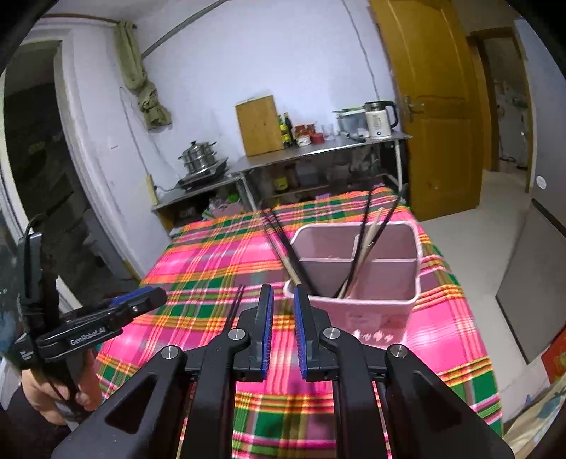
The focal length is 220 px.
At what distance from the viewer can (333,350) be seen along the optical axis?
0.232 feet

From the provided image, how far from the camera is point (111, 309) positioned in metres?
0.133

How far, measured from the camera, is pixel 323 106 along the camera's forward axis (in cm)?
140.5

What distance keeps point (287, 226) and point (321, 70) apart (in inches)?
55.73

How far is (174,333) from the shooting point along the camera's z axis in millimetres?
359

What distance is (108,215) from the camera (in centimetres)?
107.6

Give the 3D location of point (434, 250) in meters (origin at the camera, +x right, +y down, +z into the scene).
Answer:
(0.285, 0.025, 0.333)

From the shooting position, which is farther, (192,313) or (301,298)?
(192,313)

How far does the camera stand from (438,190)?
4.334ft

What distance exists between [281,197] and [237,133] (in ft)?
2.065

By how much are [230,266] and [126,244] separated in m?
1.162

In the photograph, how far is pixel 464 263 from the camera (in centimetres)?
101.9

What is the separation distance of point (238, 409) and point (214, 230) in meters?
0.564

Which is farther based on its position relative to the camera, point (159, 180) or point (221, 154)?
point (221, 154)

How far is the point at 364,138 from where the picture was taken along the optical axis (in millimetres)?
1172

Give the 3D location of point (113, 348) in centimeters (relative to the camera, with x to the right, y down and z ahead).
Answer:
(-38.5, 25.6, 34.0)

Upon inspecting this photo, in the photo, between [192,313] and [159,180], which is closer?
[192,313]

